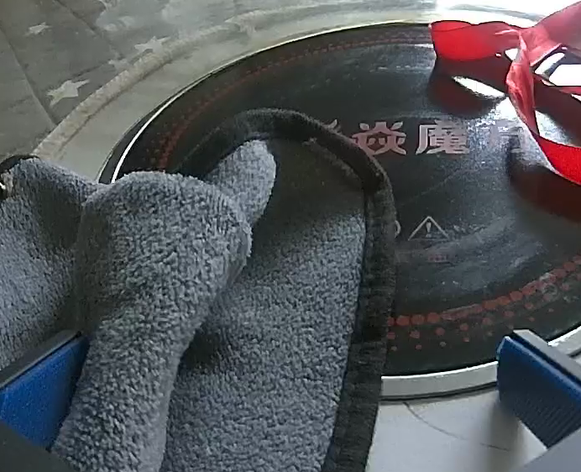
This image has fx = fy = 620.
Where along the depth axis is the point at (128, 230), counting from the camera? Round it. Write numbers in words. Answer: Sixteen centimetres.
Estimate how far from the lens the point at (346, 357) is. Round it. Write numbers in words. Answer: Fifteen centimetres.
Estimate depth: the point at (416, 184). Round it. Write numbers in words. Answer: Twenty centimetres.
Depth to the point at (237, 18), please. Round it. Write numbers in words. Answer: Thirty-three centimetres.
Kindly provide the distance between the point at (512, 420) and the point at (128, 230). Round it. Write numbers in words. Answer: Ten centimetres.
